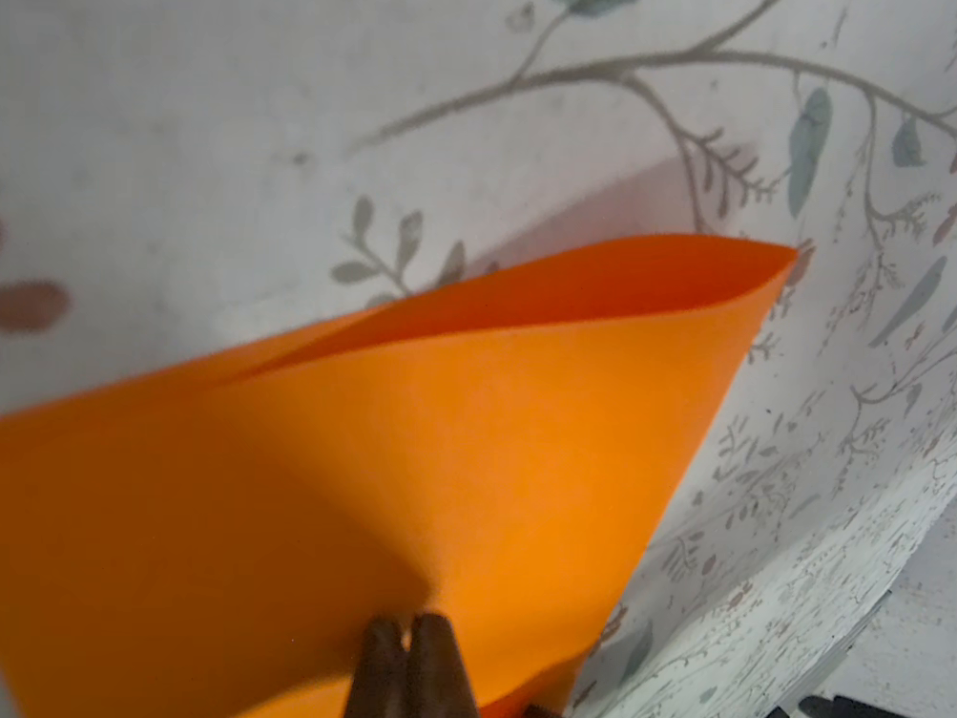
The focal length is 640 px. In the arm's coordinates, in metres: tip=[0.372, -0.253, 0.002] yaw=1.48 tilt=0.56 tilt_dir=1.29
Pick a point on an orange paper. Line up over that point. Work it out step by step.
Orange paper: pixel (439, 453)
Spot straight below the gripper: (391, 629)
Gap right in the image ≈ 0.005 m
Gap up in the image ≈ 0.036 m
Image right, in the arm's axes = (cos(yaw), sin(yaw)) = (cos(1.48), sin(1.48)) = (0.091, 0.996)
Image up, in the arm's axes = (-sin(yaw), cos(yaw)) = (-0.996, 0.091)
Move = gap right * image right + gap up * image up = 0.005 * (0.091, 0.996) + 0.036 * (-0.996, 0.091) = (-0.035, 0.008) m
New position = tip + move = (0.372, -0.253) + (-0.035, 0.008) = (0.337, -0.245) m
Length of the move = sqrt((-0.035)^2 + 0.008^2) = 0.036 m
Lined up already (within 0.02 m)? 0.036 >= 0.02, so no
